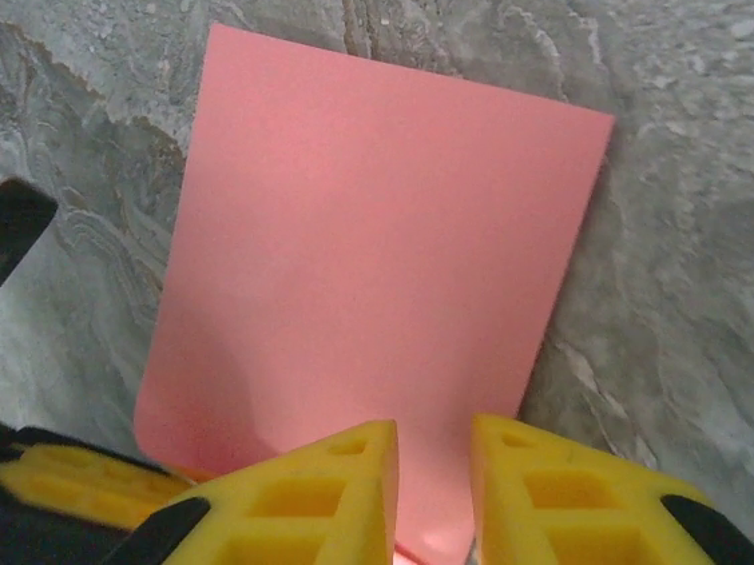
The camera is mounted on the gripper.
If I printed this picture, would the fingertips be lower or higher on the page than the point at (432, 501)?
Higher.
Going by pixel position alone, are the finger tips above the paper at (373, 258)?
No.
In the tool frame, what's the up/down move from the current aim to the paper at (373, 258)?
Up: 0.020 m.
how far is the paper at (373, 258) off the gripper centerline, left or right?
Left: 0.013 m.
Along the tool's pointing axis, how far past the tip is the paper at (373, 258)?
Approx. 0.034 m.
